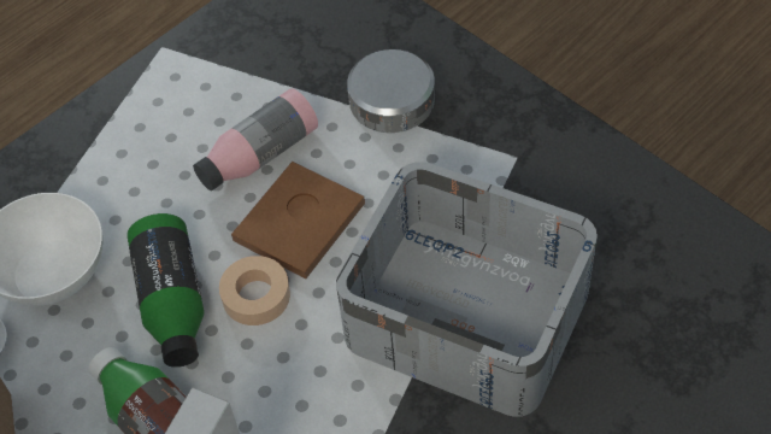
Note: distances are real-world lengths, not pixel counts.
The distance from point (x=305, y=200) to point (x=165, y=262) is 6.1 inches.
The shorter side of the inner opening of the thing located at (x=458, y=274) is 5.5 inches.
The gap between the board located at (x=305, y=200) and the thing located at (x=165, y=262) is 1.5 inches.
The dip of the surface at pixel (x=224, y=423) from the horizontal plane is 89 degrees.
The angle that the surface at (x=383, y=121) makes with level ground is 89 degrees.
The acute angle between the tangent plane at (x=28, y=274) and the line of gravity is 90 degrees.
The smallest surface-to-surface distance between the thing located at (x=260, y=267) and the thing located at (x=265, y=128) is 3.3 inches.
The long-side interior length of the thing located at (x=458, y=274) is 6.5 inches.
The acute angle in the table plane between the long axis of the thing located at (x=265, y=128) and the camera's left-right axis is 41 degrees.
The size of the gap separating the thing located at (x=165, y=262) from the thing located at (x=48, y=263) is 0.9 inches.
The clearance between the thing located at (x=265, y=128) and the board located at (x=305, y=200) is 0.5 inches.
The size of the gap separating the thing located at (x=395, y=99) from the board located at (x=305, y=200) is 3.0 inches.
